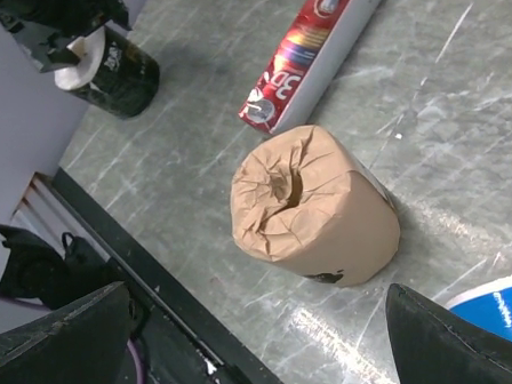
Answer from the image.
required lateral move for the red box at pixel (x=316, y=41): Right
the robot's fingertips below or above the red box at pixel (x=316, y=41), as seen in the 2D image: Below
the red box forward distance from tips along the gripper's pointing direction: 35.8 cm
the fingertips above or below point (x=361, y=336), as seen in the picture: Above
